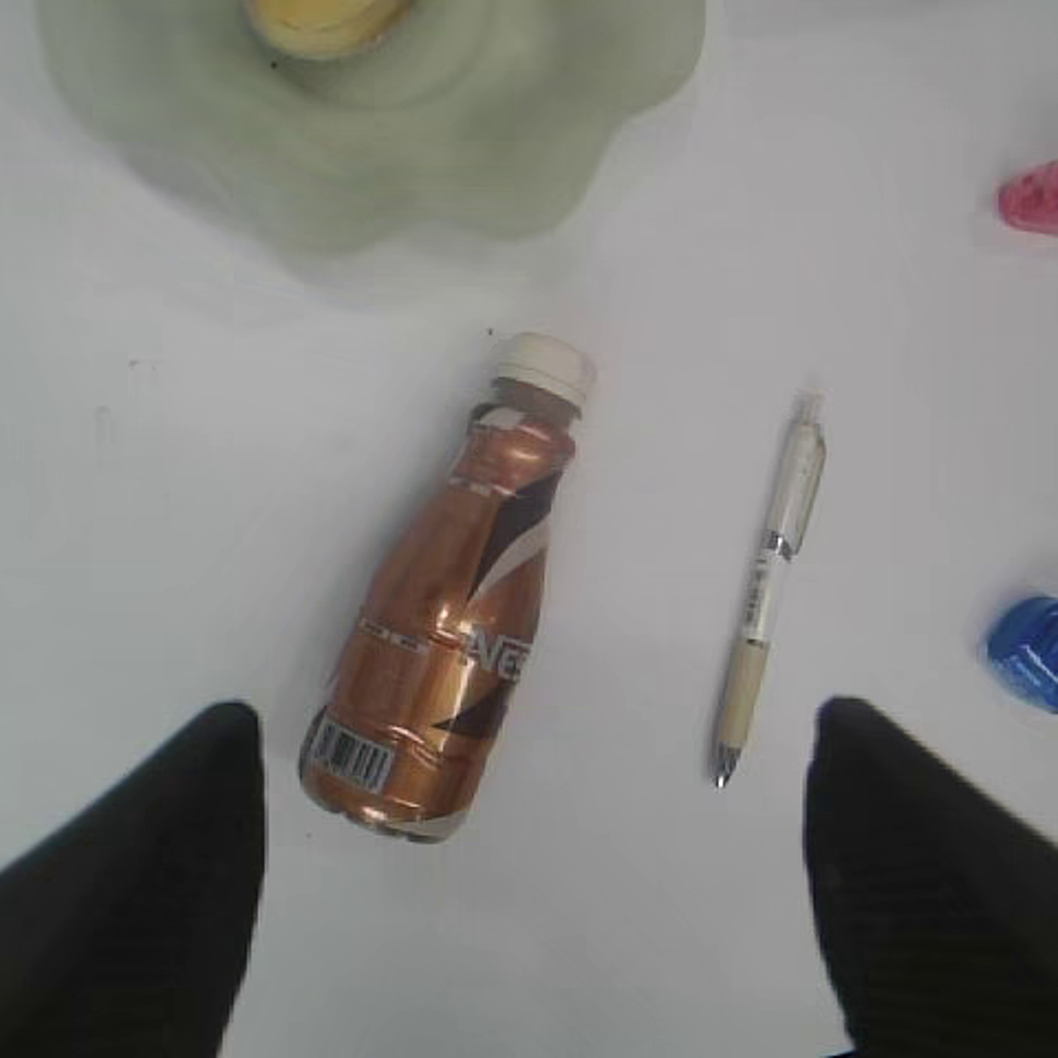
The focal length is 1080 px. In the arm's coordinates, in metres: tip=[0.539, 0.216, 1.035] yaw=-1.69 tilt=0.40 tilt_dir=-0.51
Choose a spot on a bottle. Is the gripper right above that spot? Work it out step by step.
Bottle: at (406, 728)
Where the gripper would land: (413, 597)
Offset right in the picture ≈ -0.002 m
Offset up in the picture ≈ -0.040 m
Picture right, in the arm's axes = (cos(yaw), sin(yaw)) = (cos(-1.69), sin(-1.69)) = (-0.119, -0.993)
Picture up, in the arm's axes = (-sin(yaw), cos(yaw)) = (0.993, -0.119)
Move = offset right * picture right + offset up * picture up = -0.002 * (-0.119, -0.993) + (-0.040) * (0.993, -0.119) = (-0.039, 0.007) m
Goal = tip + move = (0.539, 0.216) + (-0.039, 0.007) = (0.500, 0.223) m
Distance to move = sqrt((-0.039)^2 + 0.007^2) = 0.040 m
Lined up (within 0.02 m)? 0.040 >= 0.02, so no
